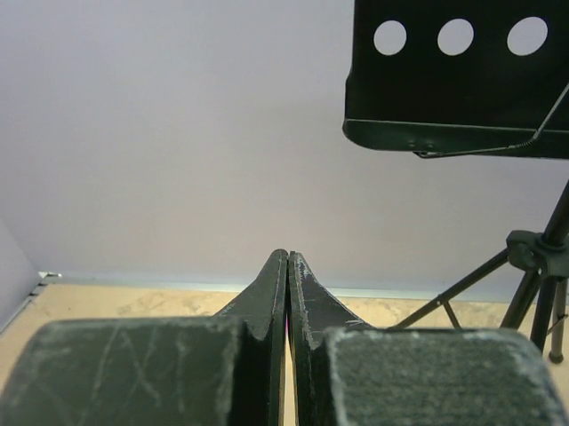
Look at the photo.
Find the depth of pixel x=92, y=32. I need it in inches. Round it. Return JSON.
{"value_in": 19}
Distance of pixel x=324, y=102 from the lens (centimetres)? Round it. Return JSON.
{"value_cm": 51}
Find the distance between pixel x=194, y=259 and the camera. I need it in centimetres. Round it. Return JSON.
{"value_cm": 74}
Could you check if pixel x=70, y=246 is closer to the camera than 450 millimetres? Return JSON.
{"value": false}
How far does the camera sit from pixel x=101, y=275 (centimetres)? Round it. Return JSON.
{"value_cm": 79}
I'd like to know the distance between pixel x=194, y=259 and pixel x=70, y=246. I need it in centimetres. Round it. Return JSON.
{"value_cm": 28}
